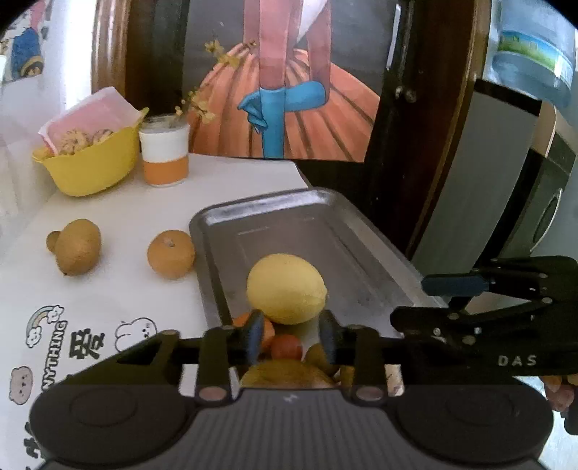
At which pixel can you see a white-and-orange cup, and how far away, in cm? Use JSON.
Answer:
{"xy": [165, 156], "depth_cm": 36.1}

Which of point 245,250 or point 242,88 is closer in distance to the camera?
point 245,250

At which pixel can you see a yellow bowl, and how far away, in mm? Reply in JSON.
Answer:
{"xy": [89, 164], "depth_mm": 292}

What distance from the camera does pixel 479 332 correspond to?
11.3 cm

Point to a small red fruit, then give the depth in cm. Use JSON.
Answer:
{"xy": [286, 347], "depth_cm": 18.4}

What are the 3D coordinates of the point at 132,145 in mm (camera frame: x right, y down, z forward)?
(-252, -167, 350)

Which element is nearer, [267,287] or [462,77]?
[267,287]

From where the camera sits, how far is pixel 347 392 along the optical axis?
61 mm

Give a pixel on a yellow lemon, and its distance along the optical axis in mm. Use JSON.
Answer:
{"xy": [288, 289], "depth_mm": 195}

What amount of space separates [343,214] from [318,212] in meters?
0.033

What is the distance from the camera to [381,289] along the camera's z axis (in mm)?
256

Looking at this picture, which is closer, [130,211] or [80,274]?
[80,274]

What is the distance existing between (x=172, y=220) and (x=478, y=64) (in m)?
0.862

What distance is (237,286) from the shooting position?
248 mm

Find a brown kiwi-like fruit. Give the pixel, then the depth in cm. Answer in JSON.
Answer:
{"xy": [78, 247], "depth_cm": 20.5}

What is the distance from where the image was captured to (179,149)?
372 millimetres

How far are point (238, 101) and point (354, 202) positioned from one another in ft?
1.836

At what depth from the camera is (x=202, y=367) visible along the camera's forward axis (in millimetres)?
74

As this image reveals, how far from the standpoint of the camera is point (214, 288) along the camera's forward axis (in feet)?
0.762

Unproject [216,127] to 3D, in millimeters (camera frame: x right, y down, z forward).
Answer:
(-211, -352, 687)

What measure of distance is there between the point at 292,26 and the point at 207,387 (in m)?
0.802

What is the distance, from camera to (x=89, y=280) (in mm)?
224

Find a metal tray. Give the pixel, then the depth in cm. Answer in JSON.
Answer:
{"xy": [362, 248], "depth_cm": 30.1}
